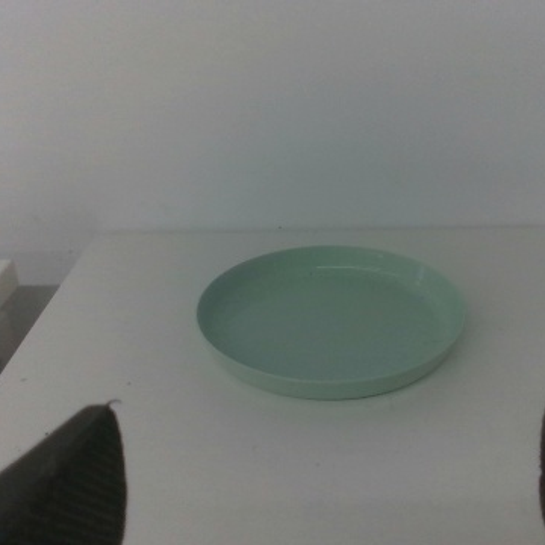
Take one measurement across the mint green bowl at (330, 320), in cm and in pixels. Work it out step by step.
Real span ≈ 17.9 cm
Edge pixels: (199, 323), (464, 323)
Span in pixels = 464 - 199 = 265 px
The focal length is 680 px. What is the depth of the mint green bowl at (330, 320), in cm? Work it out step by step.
Depth = focal length · real span / span in pixels = 680 · 17.9 / 265 = 45.9 cm
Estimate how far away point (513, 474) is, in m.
0.350
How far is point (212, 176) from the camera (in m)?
0.613
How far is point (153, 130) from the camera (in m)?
0.593
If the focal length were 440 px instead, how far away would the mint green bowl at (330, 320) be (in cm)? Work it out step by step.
Depth = focal length · real span / span in pixels = 440 · 17.9 / 265 = 29.7 cm
